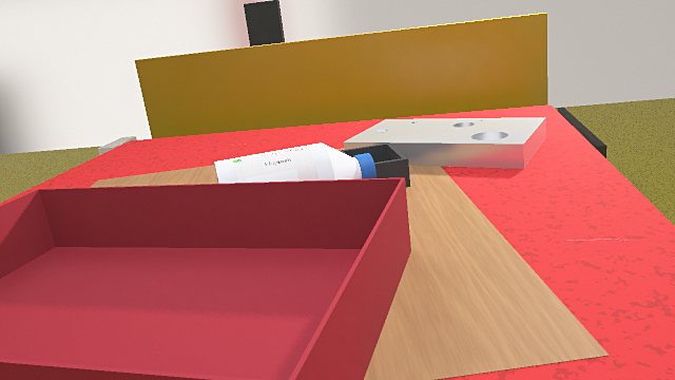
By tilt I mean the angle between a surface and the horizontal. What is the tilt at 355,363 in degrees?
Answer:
About 90°.
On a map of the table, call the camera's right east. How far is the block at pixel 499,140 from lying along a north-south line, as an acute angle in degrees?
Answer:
About 59°.
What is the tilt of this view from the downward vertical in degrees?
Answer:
About 72°.
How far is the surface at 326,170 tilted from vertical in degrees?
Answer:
About 28°.
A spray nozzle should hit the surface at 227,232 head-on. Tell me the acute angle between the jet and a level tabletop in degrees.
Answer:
About 0°.
